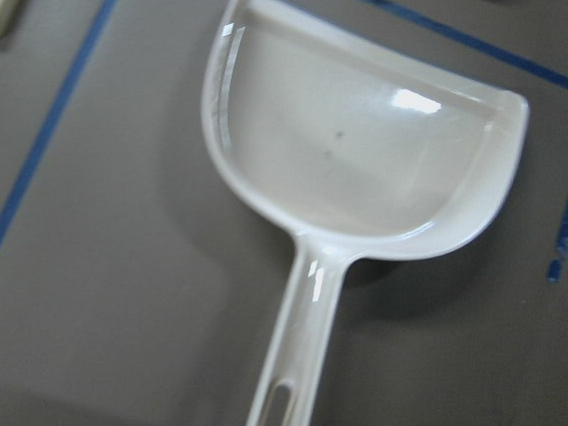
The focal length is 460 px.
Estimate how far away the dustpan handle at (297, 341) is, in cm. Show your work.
Physical size ~ 3.5 cm
Edges: (272, 334), (325, 349)
Size in pixels = sqrt((325 - 272)**2 + (349 - 334)**2) = 55 px
Depth = focal length * physical size / size in pixels = 460 * 3.5 / 55 = 29.3 cm
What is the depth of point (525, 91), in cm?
37.1
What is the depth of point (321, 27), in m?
0.359
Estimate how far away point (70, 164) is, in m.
0.332
